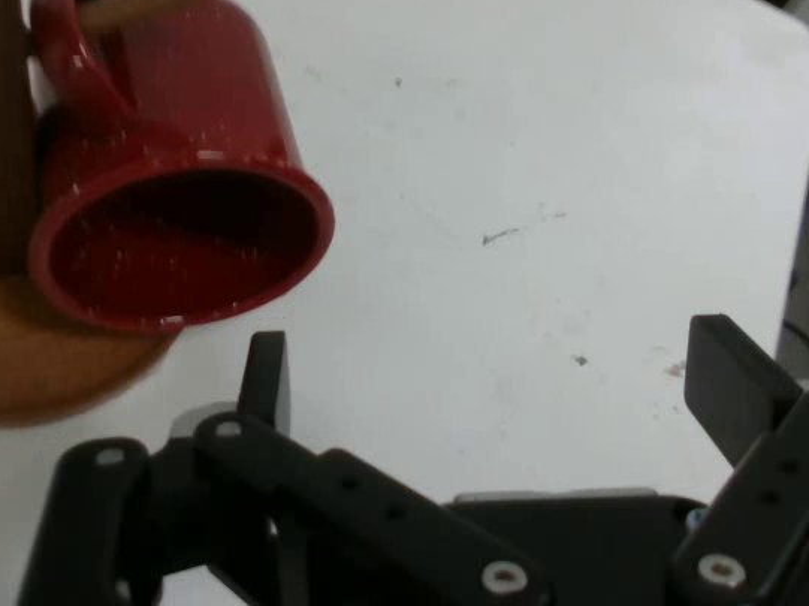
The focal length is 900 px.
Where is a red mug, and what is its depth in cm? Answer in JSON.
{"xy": [186, 216], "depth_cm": 35.2}
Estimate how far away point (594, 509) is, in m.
0.114
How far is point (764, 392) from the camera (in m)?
0.147
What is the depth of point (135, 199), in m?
0.350
